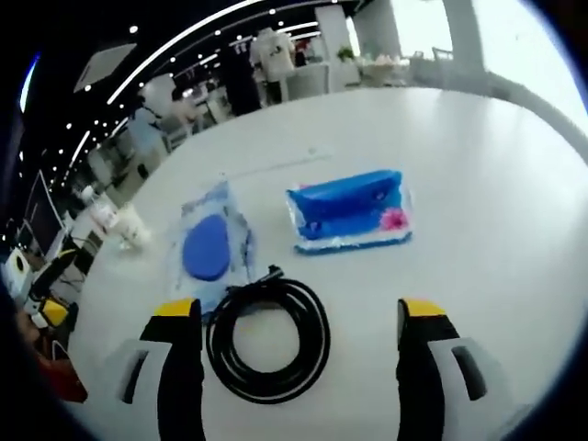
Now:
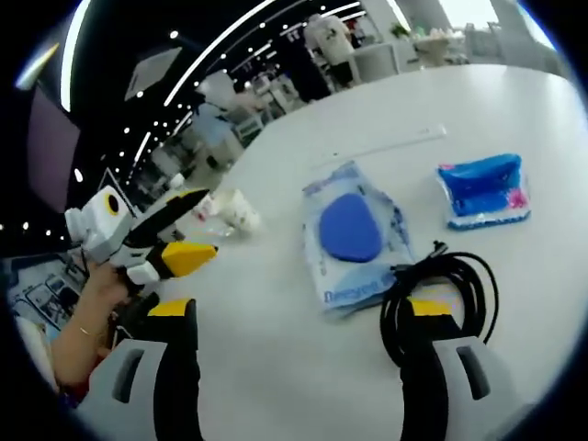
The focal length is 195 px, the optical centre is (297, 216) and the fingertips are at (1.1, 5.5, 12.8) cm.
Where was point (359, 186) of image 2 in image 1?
[225, 207]
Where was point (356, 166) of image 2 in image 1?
[227, 187]
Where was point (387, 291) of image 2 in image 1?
[214, 310]
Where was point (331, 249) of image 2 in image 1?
[188, 267]
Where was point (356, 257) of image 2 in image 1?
[205, 276]
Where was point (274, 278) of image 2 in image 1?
[149, 291]
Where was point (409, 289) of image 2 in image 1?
[236, 312]
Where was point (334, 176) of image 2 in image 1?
[207, 197]
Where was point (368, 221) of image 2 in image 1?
[223, 242]
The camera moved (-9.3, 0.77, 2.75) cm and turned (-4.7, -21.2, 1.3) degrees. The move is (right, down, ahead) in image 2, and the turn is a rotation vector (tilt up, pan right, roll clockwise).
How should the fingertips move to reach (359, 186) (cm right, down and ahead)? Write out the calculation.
Same point in image 1: (225, 207)
Lens distortion: too large to triangulate
Depth by eye ≈ 27.7 cm
Right of the camera ≈ 9.2 cm
Down from the camera ≈ -4.5 cm
From the fingertips = (right, down, depth) − fingertips = (9.2, -4.5, 27.7) − (1.1, 5.5, 12.8) = (8.1, -10.0, 14.9) cm
Would closing now pinch that exact spot? no
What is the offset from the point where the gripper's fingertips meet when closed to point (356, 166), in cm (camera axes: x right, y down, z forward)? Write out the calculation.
Same point in image 1: (227, 187)
Lens distortion: too large to triangulate
Depth by eye ≈ 29.6 cm
Right of the camera ≈ 9.3 cm
Down from the camera ≈ -8.0 cm
From the fingertips = (right, down, depth) − fingertips = (9.3, -8.0, 29.6) − (1.1, 5.5, 12.8) = (8.2, -13.5, 16.8) cm
Would closing now pinch that exact spot? no
